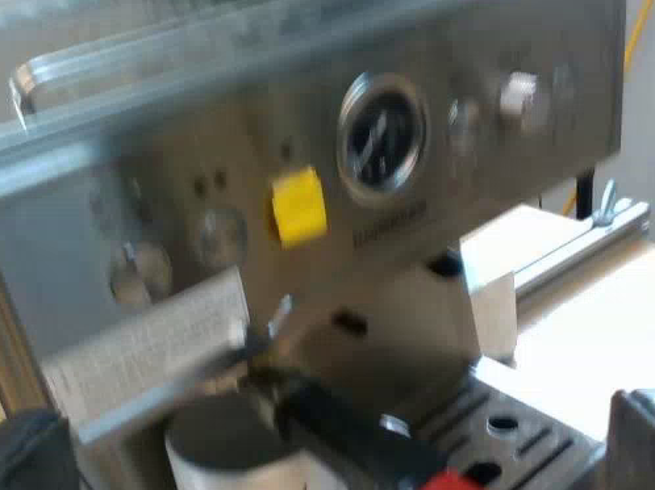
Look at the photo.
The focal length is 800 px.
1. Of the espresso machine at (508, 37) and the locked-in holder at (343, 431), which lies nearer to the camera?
the locked-in holder
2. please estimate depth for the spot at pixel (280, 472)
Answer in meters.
0.345 m
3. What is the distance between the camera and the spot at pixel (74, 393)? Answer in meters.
0.237 m
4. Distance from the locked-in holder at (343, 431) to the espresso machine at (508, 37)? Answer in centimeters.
17.0 cm
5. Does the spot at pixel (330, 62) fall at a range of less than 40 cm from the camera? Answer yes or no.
yes
